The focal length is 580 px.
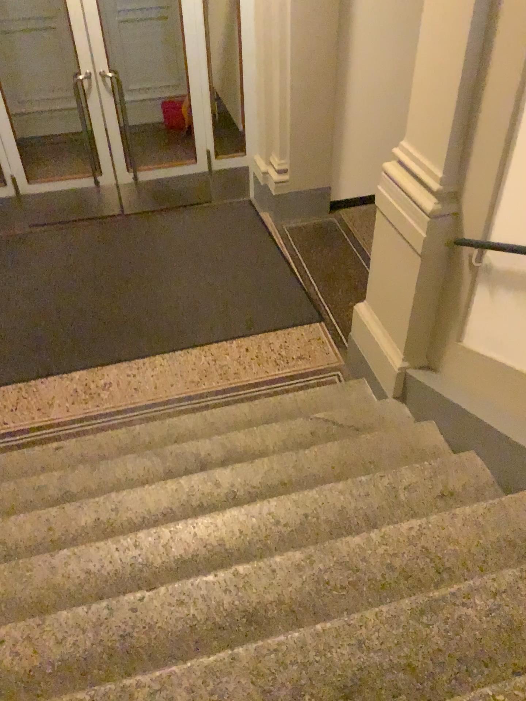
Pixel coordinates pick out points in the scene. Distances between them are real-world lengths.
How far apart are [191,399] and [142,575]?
1.57m

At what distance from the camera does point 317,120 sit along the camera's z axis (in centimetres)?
492

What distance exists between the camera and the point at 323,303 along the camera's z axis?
14.2ft

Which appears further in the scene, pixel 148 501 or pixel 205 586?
pixel 148 501

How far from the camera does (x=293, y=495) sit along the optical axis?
96.8 inches

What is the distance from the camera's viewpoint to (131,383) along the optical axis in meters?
3.78

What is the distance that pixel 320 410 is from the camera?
3.22 meters

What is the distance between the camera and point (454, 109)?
230 centimetres

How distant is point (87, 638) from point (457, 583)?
3.92 ft

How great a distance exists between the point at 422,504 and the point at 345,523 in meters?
0.32

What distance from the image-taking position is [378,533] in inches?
82.0

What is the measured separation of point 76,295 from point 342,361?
6.93ft

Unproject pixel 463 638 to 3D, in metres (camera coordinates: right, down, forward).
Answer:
(0.57, 0.84, 1.66)

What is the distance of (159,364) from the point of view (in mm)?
3904

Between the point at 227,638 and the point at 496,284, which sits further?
the point at 496,284

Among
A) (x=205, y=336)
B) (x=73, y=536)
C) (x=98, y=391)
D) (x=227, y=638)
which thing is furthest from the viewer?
(x=205, y=336)

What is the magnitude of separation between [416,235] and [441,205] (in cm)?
21

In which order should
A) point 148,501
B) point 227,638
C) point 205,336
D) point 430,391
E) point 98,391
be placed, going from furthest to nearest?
point 205,336, point 98,391, point 430,391, point 148,501, point 227,638

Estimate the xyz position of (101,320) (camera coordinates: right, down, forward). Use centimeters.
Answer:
(-117, -17, 426)

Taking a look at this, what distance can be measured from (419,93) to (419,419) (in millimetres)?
1544

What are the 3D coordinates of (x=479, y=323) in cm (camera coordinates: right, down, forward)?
(97, -9, 260)

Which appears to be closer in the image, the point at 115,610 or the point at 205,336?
the point at 115,610

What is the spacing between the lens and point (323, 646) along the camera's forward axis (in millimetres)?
1648
